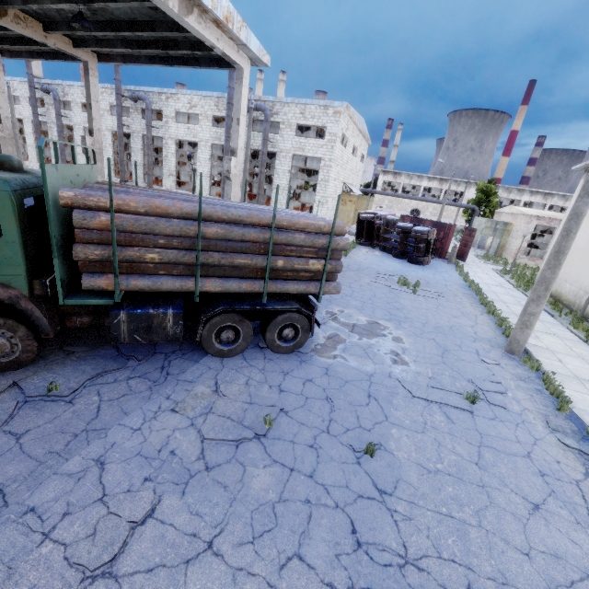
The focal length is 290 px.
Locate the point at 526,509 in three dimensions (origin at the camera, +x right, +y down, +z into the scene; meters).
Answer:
(3.76, 3.47, 4.76)

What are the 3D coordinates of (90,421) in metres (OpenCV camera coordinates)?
(-3.50, 2.19, 5.06)

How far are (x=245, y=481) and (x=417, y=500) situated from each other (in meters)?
2.71

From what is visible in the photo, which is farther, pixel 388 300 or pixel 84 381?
pixel 388 300

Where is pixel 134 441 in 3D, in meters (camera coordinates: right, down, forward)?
(-2.62, 2.41, 4.84)

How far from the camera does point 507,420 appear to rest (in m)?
6.80

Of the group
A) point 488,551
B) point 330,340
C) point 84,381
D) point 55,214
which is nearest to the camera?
point 488,551

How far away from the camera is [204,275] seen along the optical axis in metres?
6.41

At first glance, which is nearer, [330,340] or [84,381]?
[84,381]

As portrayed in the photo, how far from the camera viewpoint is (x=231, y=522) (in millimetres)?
3932

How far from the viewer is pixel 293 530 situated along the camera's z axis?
3.95m

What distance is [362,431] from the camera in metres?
5.79

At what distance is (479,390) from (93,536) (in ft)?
27.6

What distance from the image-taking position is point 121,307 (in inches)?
236

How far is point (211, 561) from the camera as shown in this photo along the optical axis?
3.50 m

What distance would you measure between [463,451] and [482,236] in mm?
40405

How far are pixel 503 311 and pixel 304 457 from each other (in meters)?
14.2

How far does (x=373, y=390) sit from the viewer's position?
7070 millimetres

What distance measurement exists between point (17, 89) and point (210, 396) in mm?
53236

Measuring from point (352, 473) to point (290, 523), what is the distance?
1.34 m

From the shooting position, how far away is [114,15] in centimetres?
883

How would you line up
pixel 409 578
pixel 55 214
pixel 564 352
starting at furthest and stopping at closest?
pixel 564 352, pixel 55 214, pixel 409 578

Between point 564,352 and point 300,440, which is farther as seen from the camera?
point 564,352
